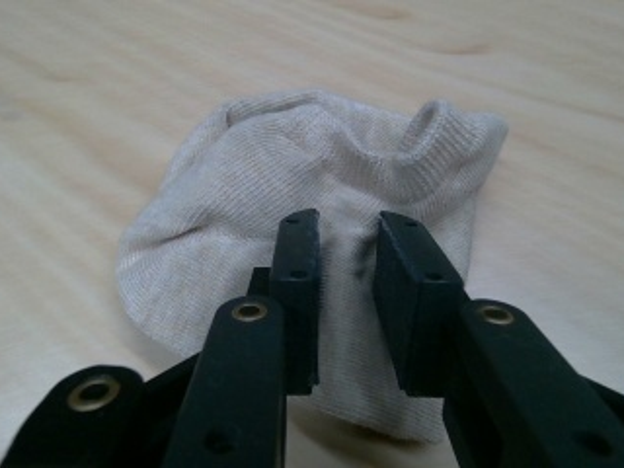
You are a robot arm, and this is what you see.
nearer to lens (the spot at (x=420, y=233) / the spot at (x=494, y=225)):
spot at (x=420, y=233)
the spot at (x=209, y=98) vs the spot at (x=385, y=357) closest:
spot at (x=385, y=357)
farther item, the spot at (x=543, y=24) vs the spot at (x=527, y=158):
spot at (x=543, y=24)
distance from the spot at (x=61, y=303) to the spot at (x=543, y=24) (mm):
187
distance from camera to the spot at (x=61, y=303) (mm):
113
measured distance the spot at (x=209, y=98) to the spot at (x=420, y=233) (mm):
94
